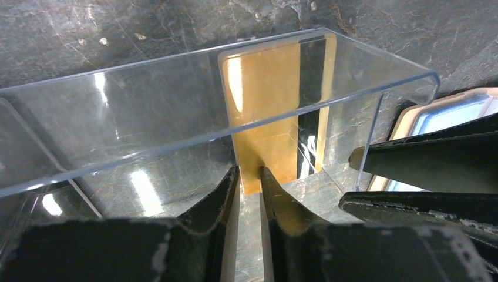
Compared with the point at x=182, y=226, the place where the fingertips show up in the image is higher.
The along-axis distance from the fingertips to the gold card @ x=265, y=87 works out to 1.4 cm.
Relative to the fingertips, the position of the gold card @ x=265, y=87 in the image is higher.
